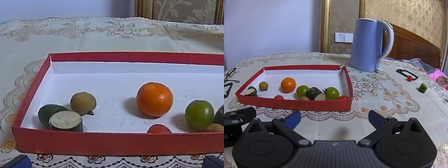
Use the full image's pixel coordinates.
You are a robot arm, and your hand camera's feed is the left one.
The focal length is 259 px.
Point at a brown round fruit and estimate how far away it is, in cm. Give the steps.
Location: (83, 102)
Edge pixels: (70, 103), (96, 103)
Apparent size = 96 − 70 = 26 px
Actual size ≈ 3.1 cm
Depth = focal length × actual size / apparent size = 259 × 3.1 / 26 = 30.9 cm
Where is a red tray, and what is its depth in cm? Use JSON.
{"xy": [152, 144], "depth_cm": 24.0}
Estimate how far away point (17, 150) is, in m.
0.252
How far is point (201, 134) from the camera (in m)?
0.234
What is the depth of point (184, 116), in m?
0.309
